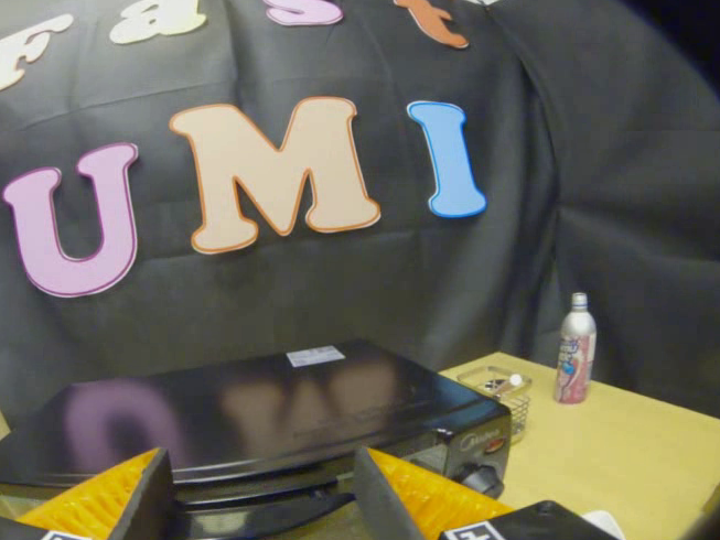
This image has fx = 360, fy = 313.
Find the difference in distance from the camera, the spot at (216, 375) versus the spot at (302, 516). Report lengths in m.
0.164 metres
Find the difference in distance from the camera, the spot at (556, 309) versus the spot at (361, 315). Report lengths in m.
0.262 metres
Find the difference in distance from the camera, the spot at (541, 137) versus the spot at (153, 387). Report lengths in m.
0.662 metres
camera to the spot at (552, 236) distance pls
Report lengths in m.
0.939 metres
